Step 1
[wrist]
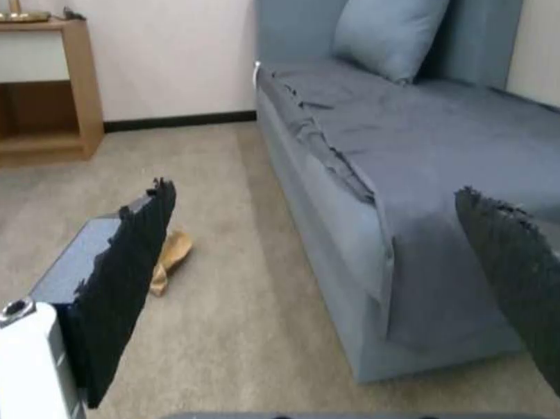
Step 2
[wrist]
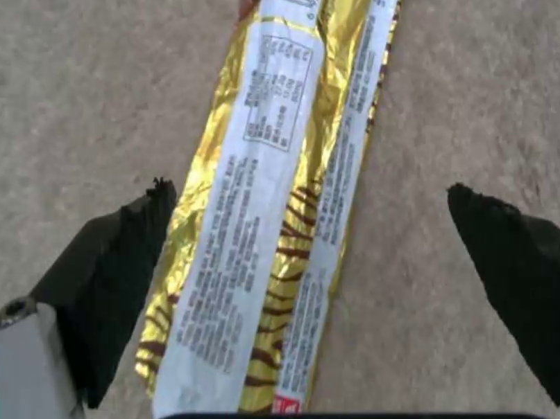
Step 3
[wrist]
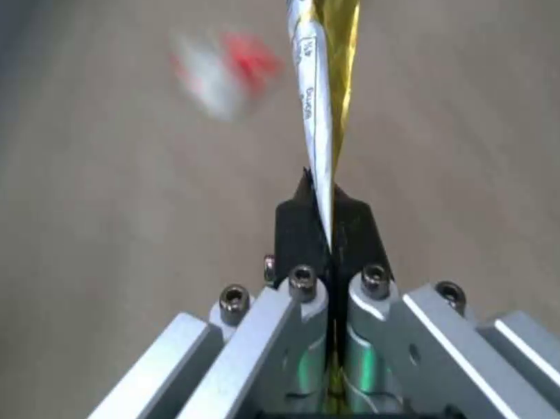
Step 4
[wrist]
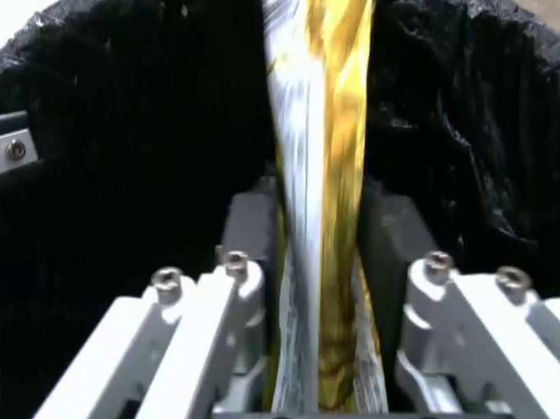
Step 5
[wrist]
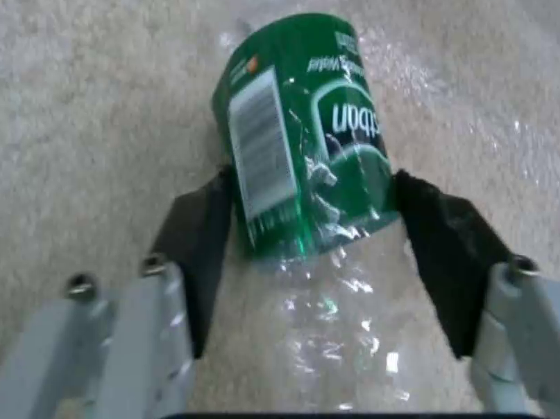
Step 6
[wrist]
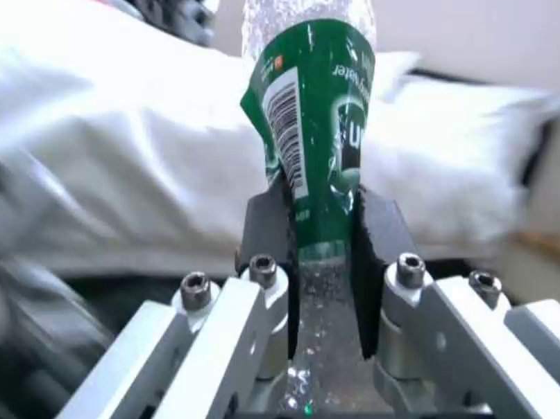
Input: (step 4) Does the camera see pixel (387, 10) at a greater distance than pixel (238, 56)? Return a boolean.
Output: False
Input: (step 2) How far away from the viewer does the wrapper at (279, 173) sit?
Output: Approx. 5.7 inches.
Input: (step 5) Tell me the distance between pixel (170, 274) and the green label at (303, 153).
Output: Approx. 2.2 inches.
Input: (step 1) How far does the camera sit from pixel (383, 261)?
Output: Approx. 20.6 inches.
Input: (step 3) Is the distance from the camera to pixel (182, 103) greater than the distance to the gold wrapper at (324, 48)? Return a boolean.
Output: True
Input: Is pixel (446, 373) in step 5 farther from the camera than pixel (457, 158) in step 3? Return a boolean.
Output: False
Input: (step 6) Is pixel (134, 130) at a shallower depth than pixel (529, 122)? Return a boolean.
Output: True
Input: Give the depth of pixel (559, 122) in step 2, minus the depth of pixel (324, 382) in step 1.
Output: -21.1 inches.
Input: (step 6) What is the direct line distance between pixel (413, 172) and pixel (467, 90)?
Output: Approx. 35.8 inches.
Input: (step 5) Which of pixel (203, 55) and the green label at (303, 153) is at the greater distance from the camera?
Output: Pixel (203, 55).
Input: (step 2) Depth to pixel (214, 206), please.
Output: Approx. 5.8 inches.
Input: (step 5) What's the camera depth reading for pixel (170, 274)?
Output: Approx. 3.2 inches.
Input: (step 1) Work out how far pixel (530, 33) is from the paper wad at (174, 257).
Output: Approx. 48.1 inches.
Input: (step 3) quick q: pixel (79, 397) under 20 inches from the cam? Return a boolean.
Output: True
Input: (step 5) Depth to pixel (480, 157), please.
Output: Approx. 10.1 inches.
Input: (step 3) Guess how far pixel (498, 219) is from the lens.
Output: Approx. 12.7 inches.
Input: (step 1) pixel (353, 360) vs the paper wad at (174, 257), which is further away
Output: The paper wad at (174, 257).
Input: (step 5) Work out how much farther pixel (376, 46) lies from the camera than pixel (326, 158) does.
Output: Approx. 4.3 inches.
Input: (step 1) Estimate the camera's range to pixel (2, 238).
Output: Approx. 42.1 inches.
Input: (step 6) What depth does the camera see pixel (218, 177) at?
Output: Approx. 21.6 inches.
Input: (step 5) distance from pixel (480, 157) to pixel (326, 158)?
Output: Approx. 7.8 inches.
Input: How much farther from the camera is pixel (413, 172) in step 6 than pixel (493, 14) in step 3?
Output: 17.9 inches.
